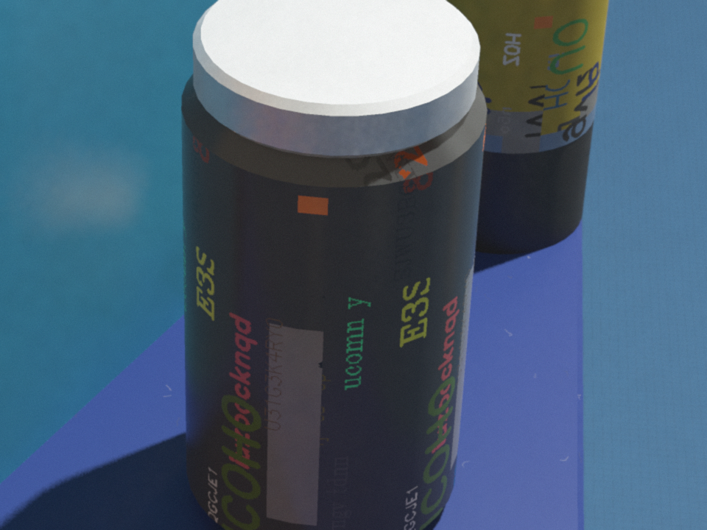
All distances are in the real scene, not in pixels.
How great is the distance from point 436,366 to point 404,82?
3.33 inches

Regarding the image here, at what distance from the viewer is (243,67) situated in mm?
498

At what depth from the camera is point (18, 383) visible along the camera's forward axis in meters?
0.584

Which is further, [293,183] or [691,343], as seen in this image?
[691,343]

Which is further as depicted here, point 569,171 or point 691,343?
point 691,343

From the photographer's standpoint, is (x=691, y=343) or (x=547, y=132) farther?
(x=691, y=343)

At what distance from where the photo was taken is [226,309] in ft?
1.729

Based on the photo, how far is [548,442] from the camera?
616 mm

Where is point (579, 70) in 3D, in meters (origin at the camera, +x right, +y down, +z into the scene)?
(0.072, -0.062, 0.661)

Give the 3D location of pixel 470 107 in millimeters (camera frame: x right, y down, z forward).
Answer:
(29, -39, 511)

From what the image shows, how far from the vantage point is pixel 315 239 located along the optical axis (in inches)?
19.79

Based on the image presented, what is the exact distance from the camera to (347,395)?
53.1 centimetres

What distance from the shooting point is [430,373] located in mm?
541

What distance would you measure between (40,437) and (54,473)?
0.013 meters

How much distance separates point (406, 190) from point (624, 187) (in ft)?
5.535

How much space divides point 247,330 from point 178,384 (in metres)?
0.111

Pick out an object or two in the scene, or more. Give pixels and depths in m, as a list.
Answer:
- jar [328, 259]: 0.506 m

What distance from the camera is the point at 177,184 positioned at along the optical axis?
629 millimetres
